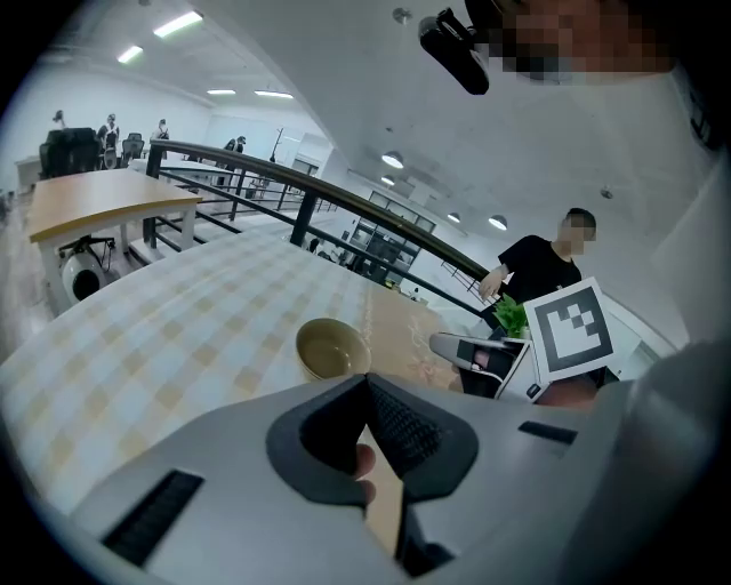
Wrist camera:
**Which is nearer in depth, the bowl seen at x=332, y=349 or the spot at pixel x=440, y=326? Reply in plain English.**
The bowl seen at x=332, y=349.

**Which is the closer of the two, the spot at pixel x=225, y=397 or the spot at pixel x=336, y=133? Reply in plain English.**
Looks like the spot at pixel x=225, y=397.

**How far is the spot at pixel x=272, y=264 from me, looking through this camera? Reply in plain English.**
Roughly 49.6 cm from the viewpoint.

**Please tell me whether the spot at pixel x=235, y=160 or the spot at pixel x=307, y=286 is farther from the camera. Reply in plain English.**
The spot at pixel x=235, y=160, by depth.

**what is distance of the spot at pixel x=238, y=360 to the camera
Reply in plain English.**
That's 21.8 cm.

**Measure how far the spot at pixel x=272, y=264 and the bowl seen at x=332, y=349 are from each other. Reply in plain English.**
Just about 35.6 cm.

